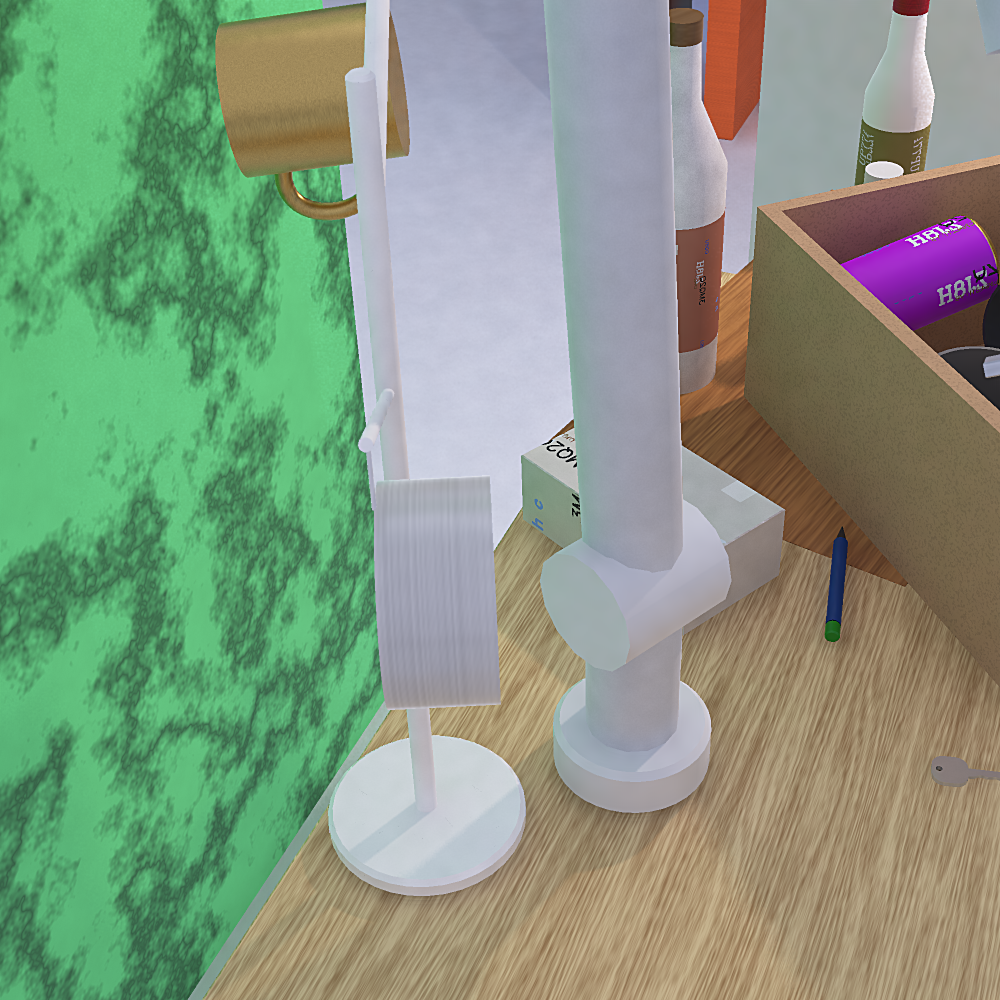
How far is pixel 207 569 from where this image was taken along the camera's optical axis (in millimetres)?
1504

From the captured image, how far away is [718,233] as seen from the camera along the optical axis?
1236 millimetres

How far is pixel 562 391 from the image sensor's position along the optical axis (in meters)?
2.513

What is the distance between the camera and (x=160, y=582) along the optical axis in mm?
1430

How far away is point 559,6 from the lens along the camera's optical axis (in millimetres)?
709

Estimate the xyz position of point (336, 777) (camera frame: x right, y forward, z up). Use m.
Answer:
(-0.192, 1.896, -0.326)

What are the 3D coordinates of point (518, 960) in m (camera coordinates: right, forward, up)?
(0.010, 0.884, -0.252)

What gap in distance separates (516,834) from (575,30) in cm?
46.2

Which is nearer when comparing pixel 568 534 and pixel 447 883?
pixel 447 883

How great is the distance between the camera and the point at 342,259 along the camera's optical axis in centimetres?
162.5

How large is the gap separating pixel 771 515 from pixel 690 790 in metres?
0.214

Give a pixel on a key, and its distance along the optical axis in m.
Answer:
[957, 772], 0.976 m

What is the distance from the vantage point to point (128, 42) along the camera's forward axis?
3.983 feet

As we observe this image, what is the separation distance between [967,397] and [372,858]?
456mm

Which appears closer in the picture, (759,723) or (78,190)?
(759,723)

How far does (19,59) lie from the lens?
43.44 inches

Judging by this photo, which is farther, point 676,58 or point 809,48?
point 809,48

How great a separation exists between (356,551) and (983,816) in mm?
980
